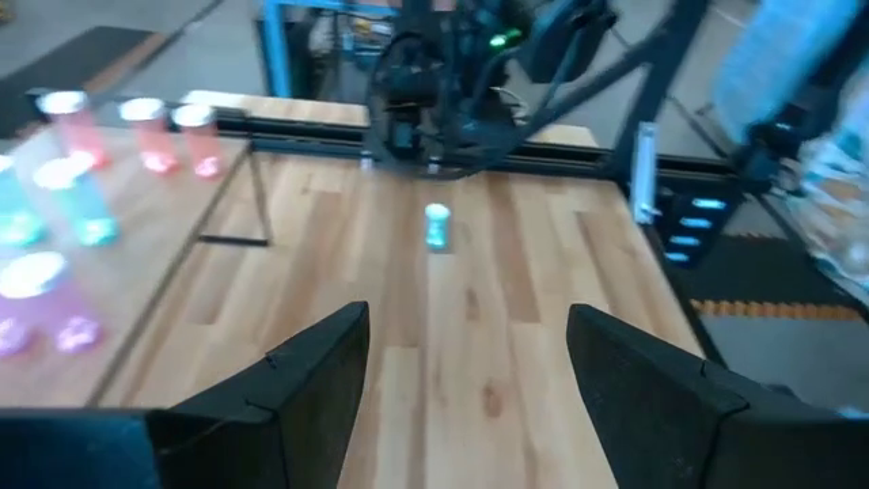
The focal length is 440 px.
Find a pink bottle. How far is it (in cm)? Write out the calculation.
Location: (143, 110)
Edges: (137, 99), (170, 170)
Size in pixels = √((170 - 137)² + (170 - 99)²) = 78 px
Actual size ≈ 6.5 cm
Distance = focal length × actual size / size in pixels = 440 × 6.5 / 78 = 36.7 cm
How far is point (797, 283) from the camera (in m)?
1.850
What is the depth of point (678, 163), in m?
0.755
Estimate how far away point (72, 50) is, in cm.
270.4
